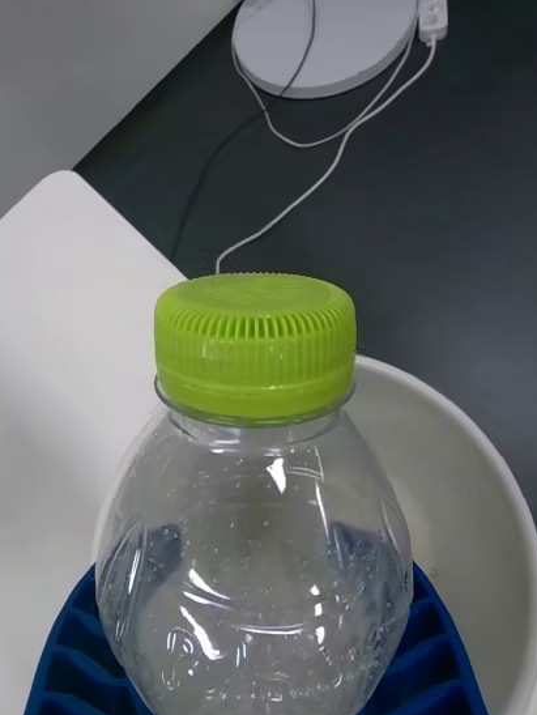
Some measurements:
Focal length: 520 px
- is the spot at (524, 275) closer than 3 feet to the camera
- no
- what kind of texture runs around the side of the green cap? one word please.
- ridged
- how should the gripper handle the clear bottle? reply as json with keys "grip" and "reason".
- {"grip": "gentle", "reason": "the thin plastic could crumple if squeezed hard"}
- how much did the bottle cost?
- i can't tell the price from the photo.
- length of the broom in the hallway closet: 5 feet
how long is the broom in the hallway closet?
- the broom is 5 feet long.
